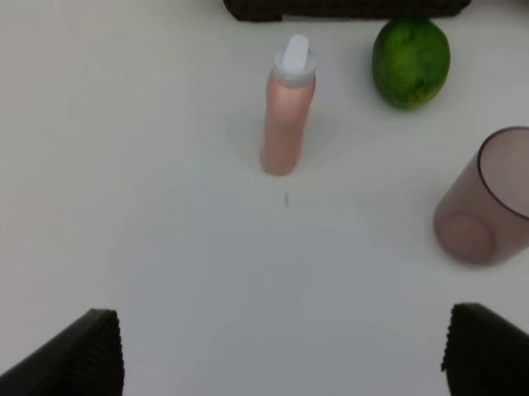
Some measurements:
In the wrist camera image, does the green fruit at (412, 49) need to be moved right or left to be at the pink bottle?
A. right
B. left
B
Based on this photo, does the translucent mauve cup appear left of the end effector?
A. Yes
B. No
B
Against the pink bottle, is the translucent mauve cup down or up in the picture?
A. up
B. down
B
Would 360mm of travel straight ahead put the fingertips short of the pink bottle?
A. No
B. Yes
A
